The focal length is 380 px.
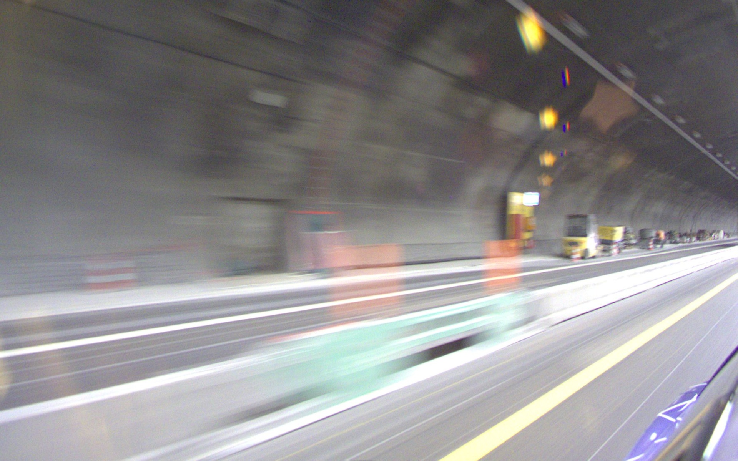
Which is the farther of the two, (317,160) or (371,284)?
(317,160)

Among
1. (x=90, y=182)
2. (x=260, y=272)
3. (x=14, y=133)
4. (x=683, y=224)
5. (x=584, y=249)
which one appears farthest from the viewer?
(x=683, y=224)

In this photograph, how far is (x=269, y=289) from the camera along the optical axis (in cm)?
888

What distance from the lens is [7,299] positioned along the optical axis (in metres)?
6.89

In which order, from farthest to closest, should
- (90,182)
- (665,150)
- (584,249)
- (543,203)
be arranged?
1. (665,150)
2. (543,203)
3. (584,249)
4. (90,182)

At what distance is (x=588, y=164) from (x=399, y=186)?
48.6 feet

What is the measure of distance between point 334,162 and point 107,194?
236 inches

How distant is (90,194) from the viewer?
8.11 meters

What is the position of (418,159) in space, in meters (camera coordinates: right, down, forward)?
(1.99, -2.36, 14.09)

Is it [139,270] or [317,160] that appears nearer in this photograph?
[139,270]

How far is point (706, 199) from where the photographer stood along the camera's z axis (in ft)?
159

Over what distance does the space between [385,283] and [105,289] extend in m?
6.20

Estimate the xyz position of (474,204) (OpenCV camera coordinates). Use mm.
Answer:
(5038, -960, 17331)

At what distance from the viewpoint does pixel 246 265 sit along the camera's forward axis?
1044 centimetres

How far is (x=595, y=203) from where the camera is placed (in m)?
26.6

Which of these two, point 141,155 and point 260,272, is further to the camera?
point 260,272

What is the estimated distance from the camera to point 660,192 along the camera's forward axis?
34.6m

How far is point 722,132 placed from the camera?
26387mm

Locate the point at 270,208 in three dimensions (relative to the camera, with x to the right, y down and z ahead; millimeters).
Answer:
(-2747, -489, 11244)

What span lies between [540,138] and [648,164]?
16093 millimetres

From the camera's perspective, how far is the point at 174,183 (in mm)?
9137

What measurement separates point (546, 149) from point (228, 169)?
15372 mm

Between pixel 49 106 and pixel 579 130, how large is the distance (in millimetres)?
20481
